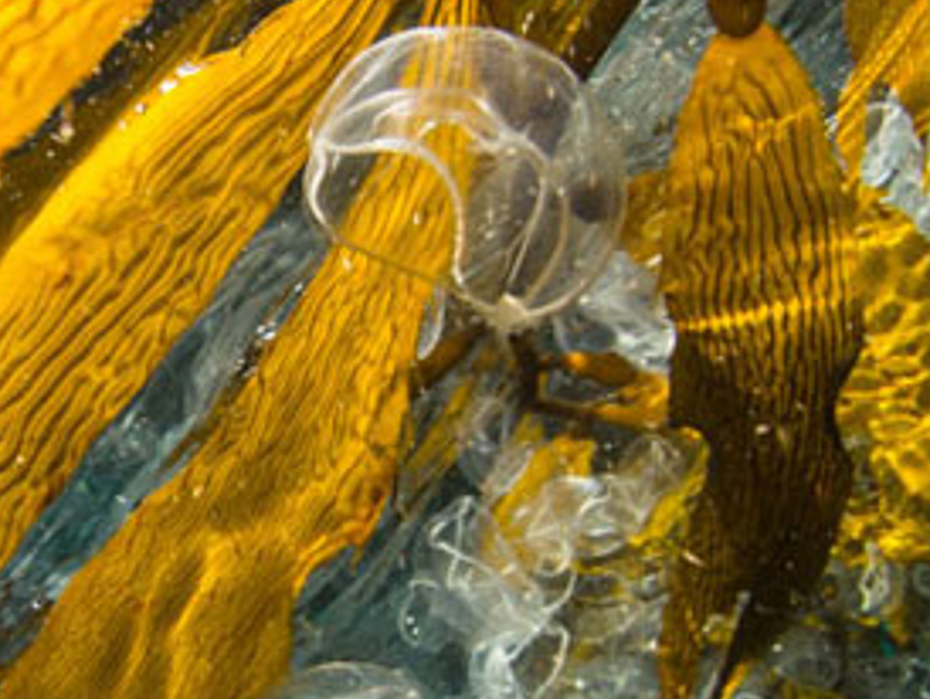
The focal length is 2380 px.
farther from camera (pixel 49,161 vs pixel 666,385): pixel 666,385
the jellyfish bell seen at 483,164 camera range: 0.34 metres
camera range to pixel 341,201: 0.34 metres
